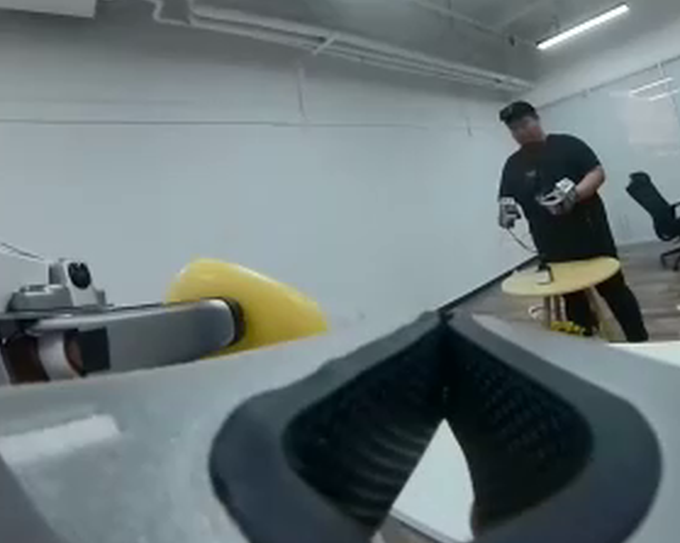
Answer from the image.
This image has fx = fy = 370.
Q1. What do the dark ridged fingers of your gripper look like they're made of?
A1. Rubber or soft plastic

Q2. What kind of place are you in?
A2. I'm in an indoor room with plain white walls and exposed pipes near the ceiling.

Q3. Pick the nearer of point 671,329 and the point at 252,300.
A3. the point at 252,300

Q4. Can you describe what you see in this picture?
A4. My dark gripper fingers are in the foreground, with a grey mechanical arm and a yellow rounded object to the left, and a person in a black cap and black clothes standing by a small round yellow table on the right.

